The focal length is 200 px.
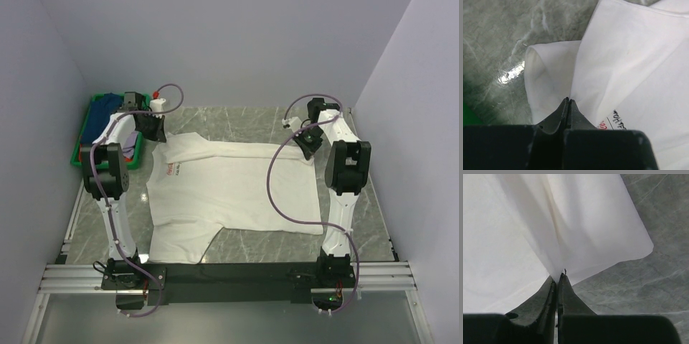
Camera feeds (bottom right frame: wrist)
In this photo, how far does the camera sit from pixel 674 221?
5.88 inches

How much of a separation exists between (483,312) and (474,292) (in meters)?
0.036

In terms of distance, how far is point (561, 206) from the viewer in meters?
0.140

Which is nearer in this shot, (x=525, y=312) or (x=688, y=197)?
(x=525, y=312)

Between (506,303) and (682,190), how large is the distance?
19.3 cm

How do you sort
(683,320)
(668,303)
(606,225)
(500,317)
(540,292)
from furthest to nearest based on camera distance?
(683,320) → (668,303) → (606,225) → (540,292) → (500,317)

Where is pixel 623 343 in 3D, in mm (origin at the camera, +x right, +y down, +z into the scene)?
(7, 13, 32)

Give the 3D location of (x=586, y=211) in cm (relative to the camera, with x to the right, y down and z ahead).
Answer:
(0.8, -3.5, 14.3)

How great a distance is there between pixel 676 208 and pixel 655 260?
0.049 m

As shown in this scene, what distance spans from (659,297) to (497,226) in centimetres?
17.2

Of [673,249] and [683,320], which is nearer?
[673,249]

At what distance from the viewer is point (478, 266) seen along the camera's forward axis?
0.179 m

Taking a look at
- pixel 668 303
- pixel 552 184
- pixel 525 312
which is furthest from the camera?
pixel 668 303

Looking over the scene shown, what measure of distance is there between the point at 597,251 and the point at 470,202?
0.342ft

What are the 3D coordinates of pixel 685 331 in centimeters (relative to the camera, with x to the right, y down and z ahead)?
(13.5, 8.9, 25.2)

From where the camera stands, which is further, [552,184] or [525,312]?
[552,184]

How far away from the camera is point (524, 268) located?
180 mm

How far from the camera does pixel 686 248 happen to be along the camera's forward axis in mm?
166

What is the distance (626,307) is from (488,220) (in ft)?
0.540

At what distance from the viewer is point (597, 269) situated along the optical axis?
181 mm

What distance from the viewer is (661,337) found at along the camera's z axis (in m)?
0.033

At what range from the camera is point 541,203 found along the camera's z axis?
139 mm

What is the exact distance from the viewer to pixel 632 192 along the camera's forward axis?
13.5 cm
